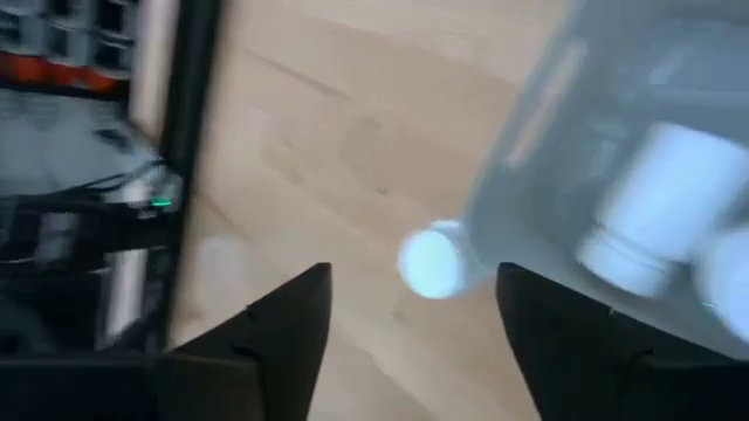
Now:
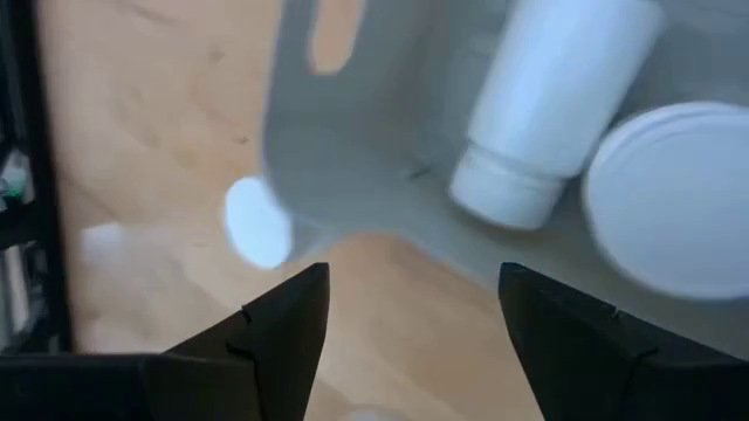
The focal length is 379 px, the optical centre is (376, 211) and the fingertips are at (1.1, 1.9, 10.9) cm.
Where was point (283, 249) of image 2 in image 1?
[451, 283]
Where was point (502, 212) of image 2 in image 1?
[624, 280]
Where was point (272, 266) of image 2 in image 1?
[438, 294]
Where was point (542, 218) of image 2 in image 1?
[656, 290]
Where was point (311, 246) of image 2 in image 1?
[467, 282]
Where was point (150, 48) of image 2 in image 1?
[313, 109]
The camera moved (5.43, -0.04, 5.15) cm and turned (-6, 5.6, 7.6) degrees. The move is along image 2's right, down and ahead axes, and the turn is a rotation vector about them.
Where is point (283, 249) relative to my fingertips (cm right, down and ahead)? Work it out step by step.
Match in image 1: (451, 283)
Lens distortion: small
Corrected for the turn = (451, 283) rotated by (6, -5.6, -7.6) degrees = (418, 234)
Parallax in x = 418 - 283 = 135 px
Pixels from centre = 418 - 376 = 42 px
Depth = (focal length × move right - pixels from centre × move ahead) / parallax = (379 × 5.43 - 42 × 5.15) / 135 = (2057.97 - 216.3) / 135 = 1841.67 / 135 = 13.6 cm
Right of the camera = (x - centre x) × depth / focal length = (283 - 376) × 13.6 / 379 = -3.3 cm
Down from the camera = (y - centre y) × depth / focal length = (249 - 211) × 13.6 / 379 = 1.4 cm
Offset = (right, down, depth) - fingertips = (-3.3, 1.4, 13.6) - (1.1, 1.9, 10.9) = (-4.4, -0.5, 2.7) cm
If I closed now, would that point be between the fingertips? no
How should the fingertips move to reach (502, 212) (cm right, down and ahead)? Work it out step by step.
Match in image 1: (624, 280)
Lens distortion: small
Corrected for the turn = (624, 280) rotated by (6, -5.6, -7.6) degrees = (576, 208)
Parallax in x = 576 - 502 = 74 px
Pixels from centre = 576 - 376 = 200 px
Depth = (focal length × move right - pixels from centre × move ahead) / parallax = (379 × 5.43 - 200 × 5.15) / 74 = (2057.97 - 1030) / 74 = 1027.97 / 74 = 13.9 cm
Right of the camera = (x - centre x) × depth / focal length = (502 - 376) × 13.9 / 379 = 4.6 cm
Down from the camera = (y - centre y) × depth / focal length = (212 - 211) × 13.9 / 379 = 0.0 cm
Offset = (right, down, depth) - fingertips = (4.6, 0.0, 13.9) - (1.1, 1.9, 10.9) = (3.5, -1.9, 3.0) cm
If I closed now, would that point be between the fingertips? no
